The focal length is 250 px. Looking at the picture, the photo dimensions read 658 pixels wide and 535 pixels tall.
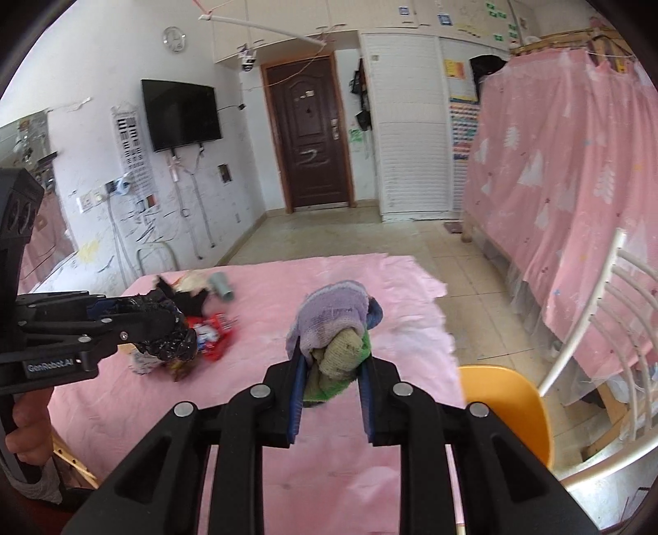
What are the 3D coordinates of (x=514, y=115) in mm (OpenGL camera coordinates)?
(1152, 1035, -995)

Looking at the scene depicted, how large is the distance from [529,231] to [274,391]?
4.968 ft

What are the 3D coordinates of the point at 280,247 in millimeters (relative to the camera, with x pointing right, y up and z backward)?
(-464, 312, -2352)

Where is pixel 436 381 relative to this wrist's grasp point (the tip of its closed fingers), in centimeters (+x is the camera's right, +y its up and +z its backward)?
(9.3, -5.2, -6.7)

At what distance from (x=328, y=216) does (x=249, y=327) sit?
2733 mm

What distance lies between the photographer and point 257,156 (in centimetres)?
279.3

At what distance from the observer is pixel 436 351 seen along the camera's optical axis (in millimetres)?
226

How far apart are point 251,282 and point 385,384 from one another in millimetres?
332

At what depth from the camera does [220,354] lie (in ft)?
0.809

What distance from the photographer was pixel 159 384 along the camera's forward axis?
219 millimetres

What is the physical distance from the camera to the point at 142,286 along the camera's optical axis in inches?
17.02

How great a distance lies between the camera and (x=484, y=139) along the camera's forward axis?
1384 millimetres

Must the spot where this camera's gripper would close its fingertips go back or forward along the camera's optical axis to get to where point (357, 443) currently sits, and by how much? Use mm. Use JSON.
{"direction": "forward", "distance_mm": 22}

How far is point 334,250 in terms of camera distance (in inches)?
84.57

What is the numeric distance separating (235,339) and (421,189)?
2517 millimetres

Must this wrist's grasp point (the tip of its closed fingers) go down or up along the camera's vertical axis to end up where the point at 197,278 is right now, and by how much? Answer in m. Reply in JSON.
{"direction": "up", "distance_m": 0.040}

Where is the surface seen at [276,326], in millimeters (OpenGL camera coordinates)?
(-61, -53, -282)

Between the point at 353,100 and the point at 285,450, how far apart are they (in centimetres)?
311.0

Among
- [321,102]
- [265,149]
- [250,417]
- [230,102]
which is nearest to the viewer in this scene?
[250,417]

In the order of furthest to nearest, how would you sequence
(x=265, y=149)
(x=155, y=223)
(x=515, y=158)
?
(x=265, y=149) → (x=155, y=223) → (x=515, y=158)

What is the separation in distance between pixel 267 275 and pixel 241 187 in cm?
250.8

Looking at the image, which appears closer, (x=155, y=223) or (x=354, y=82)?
(x=155, y=223)

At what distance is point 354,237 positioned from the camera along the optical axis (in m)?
2.327

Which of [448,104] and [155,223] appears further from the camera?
[448,104]

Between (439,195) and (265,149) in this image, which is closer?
(439,195)

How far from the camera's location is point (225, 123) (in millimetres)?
2046

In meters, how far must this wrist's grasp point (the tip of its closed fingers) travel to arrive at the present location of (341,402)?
0.085
